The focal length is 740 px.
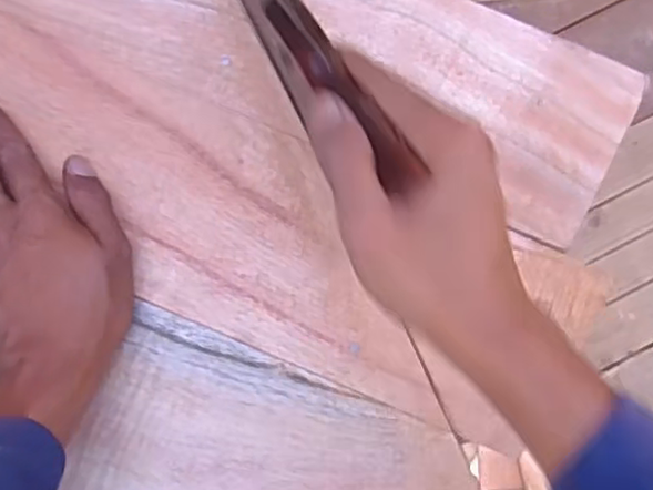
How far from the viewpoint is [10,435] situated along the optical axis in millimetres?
350

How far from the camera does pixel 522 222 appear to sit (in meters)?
0.42

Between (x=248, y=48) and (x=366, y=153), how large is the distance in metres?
0.18

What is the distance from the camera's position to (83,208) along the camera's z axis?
1.348ft

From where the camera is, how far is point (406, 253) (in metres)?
0.28

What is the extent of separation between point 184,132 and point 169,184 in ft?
0.10

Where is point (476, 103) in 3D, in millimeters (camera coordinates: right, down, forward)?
(90, -85, 432)

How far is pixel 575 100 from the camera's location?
428 mm

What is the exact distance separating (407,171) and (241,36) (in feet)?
0.66

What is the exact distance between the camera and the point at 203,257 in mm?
424

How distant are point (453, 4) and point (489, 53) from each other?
3.7cm

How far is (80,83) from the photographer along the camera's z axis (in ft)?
1.43

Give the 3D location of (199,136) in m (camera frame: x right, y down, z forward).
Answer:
(-0.072, -0.063, 0.431)

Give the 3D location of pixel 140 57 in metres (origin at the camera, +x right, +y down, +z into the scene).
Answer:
(-0.107, -0.111, 0.438)

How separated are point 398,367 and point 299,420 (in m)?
0.06

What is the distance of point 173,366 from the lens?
41.7 centimetres

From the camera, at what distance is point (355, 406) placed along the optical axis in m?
0.41
